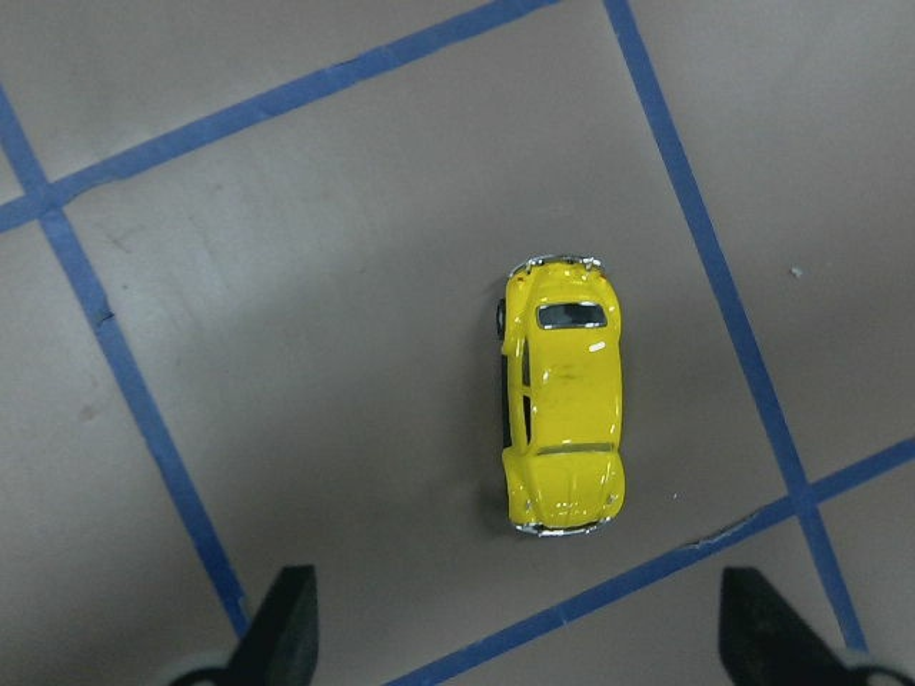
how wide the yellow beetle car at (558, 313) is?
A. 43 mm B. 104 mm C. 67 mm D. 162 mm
A
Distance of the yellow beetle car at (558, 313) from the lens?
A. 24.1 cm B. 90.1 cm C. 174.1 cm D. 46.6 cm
A
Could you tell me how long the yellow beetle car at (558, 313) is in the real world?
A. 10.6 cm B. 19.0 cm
A
